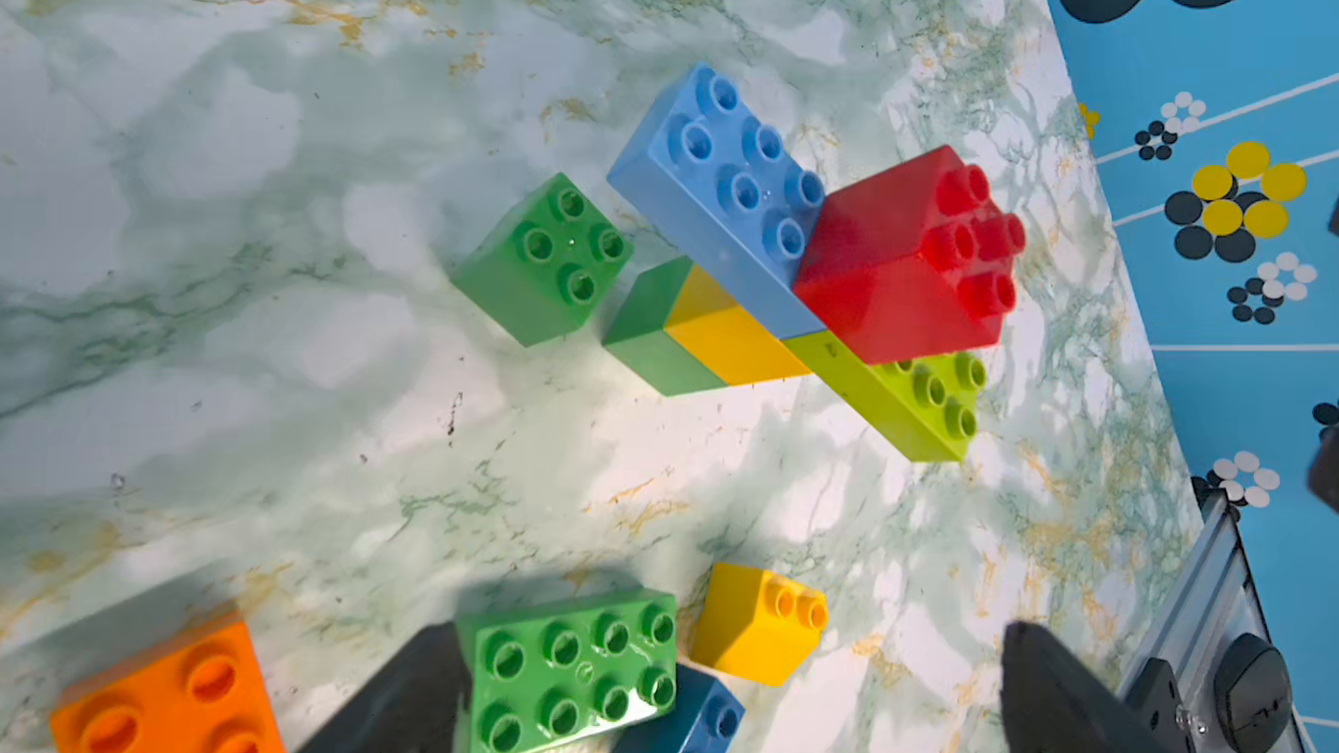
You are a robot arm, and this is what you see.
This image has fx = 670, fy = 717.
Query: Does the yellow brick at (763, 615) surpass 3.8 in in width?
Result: nope
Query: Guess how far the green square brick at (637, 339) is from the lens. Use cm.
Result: 22.3 cm
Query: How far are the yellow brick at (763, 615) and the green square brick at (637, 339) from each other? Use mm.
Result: 96 mm
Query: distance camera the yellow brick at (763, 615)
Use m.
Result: 0.224 m
